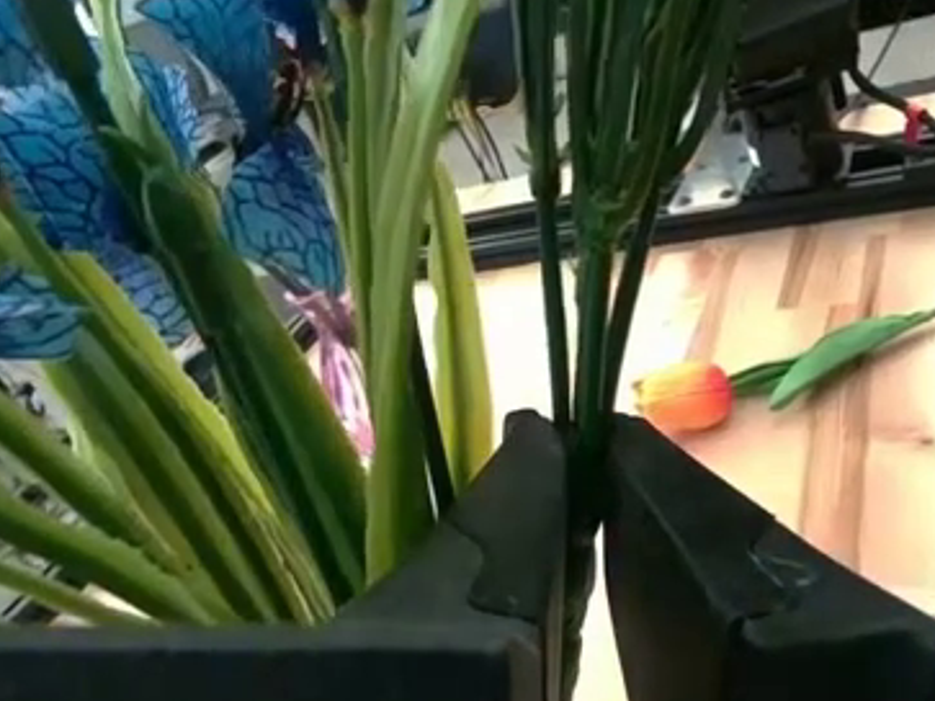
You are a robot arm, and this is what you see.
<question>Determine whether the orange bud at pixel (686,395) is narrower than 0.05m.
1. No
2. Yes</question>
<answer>2. Yes</answer>
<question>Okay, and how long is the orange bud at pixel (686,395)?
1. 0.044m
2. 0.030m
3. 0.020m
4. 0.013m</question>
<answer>1. 0.044m</answer>
